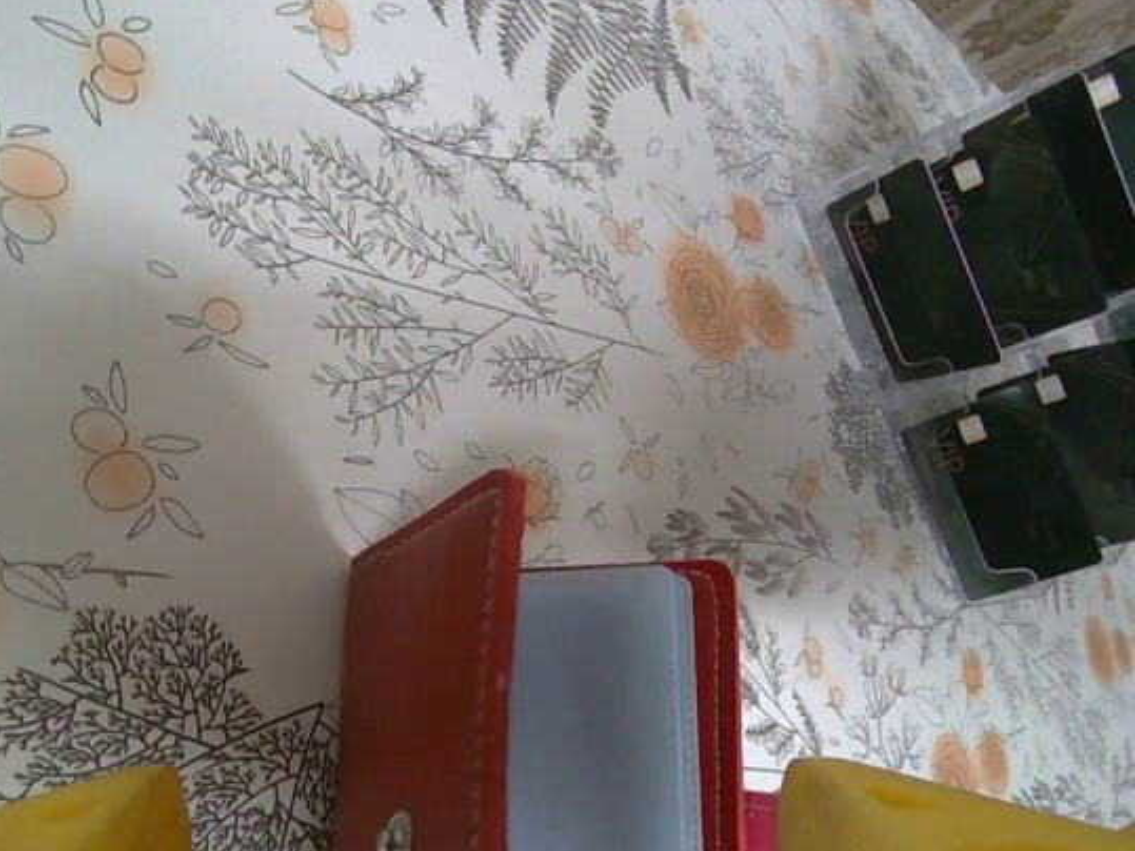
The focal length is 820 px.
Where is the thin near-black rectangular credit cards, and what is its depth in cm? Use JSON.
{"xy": [914, 268], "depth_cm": 33.1}
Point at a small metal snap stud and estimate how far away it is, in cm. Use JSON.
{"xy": [394, 841], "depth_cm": 13.2}
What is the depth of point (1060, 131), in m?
0.331
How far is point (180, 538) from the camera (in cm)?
15.8
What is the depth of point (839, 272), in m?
0.348
